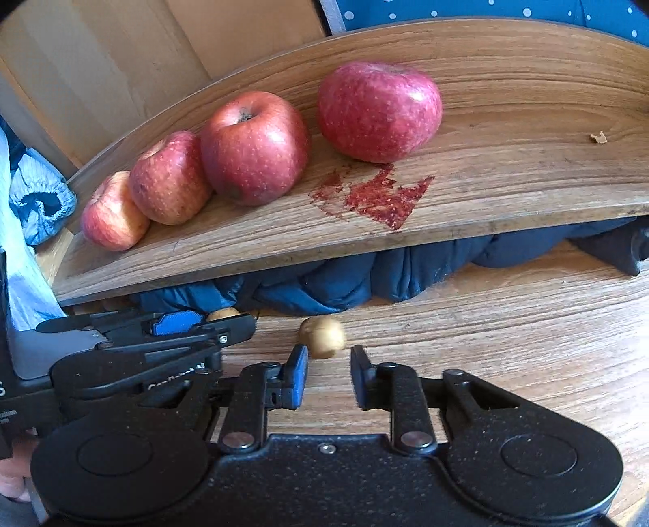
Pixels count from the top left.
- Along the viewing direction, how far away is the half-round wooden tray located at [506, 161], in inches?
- It's roughly 5.5in from the lens.
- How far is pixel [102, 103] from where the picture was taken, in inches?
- 7.2in from the camera.
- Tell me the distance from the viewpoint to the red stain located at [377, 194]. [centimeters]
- I'd say 15.6cm.
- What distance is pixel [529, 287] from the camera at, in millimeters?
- Depth: 167mm.
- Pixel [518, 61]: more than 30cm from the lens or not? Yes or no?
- no
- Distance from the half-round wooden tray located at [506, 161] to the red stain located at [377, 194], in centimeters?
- approx 7.9cm
